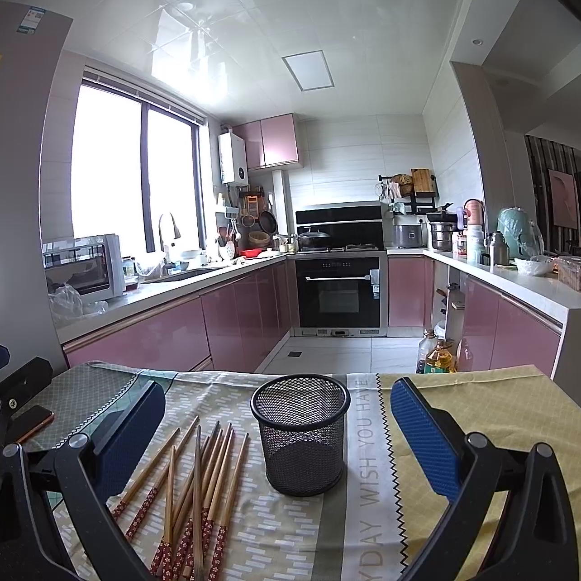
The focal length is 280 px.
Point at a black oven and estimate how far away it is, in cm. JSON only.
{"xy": [340, 294], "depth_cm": 245.6}
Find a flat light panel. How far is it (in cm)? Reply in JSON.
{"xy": [308, 71], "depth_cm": 157.4}
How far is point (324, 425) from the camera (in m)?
0.203
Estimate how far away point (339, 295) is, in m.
2.465
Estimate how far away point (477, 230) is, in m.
1.369
